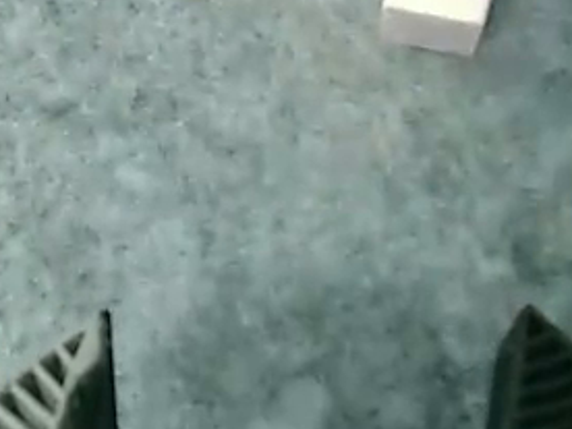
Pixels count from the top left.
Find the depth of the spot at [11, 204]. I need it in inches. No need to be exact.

6 in.

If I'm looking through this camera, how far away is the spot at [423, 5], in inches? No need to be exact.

5 in.

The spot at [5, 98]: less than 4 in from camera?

No.

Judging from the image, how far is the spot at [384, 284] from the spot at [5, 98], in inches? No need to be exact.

3 in.

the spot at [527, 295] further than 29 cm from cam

No.

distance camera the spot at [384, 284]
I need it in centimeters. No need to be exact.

14 cm.

